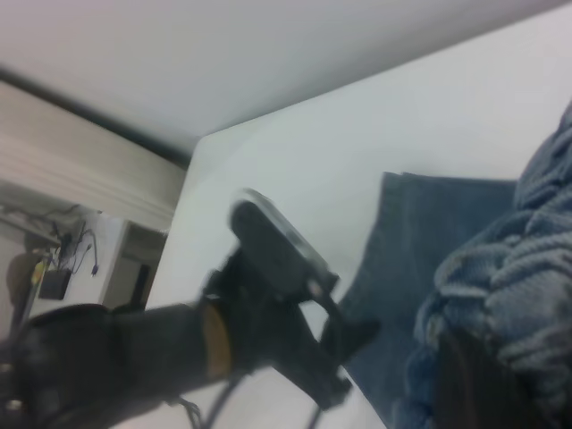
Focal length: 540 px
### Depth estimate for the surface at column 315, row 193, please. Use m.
Around 0.632 m

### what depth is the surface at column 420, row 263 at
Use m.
Around 0.458 m

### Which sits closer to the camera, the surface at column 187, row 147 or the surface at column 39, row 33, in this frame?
The surface at column 39, row 33

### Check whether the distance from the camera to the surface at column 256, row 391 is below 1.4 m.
Yes

